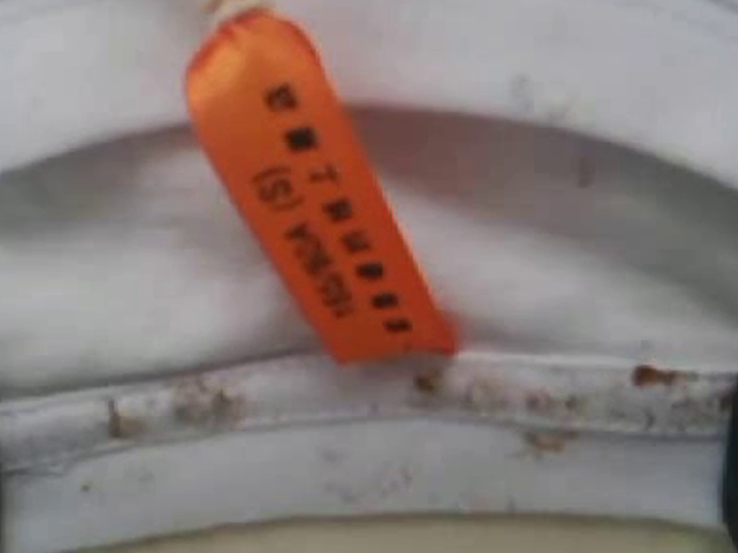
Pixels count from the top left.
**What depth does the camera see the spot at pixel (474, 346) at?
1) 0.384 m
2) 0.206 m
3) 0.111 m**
3

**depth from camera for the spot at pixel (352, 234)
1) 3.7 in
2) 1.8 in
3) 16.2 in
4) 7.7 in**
1

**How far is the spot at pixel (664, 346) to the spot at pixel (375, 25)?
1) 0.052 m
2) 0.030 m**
1

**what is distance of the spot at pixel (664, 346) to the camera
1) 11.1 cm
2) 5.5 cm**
1

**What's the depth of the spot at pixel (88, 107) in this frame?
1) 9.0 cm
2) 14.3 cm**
1

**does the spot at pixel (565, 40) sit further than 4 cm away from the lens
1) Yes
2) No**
1

